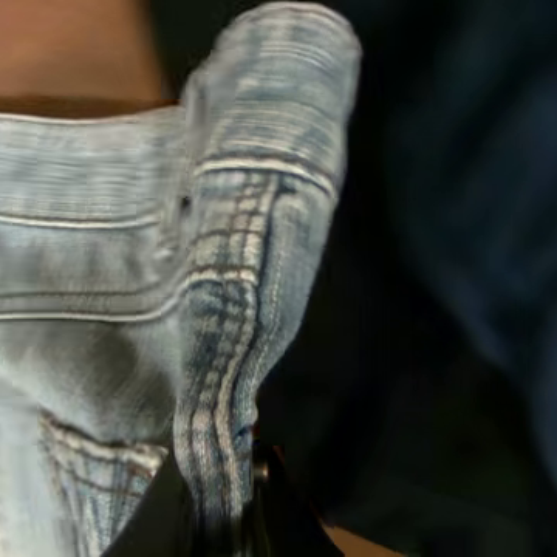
Q1. pointing at the waistband at (274,101): required horizontal and vertical move
Roughly is fine.
A1. right: 1 centimeter, up: 6 centimeters

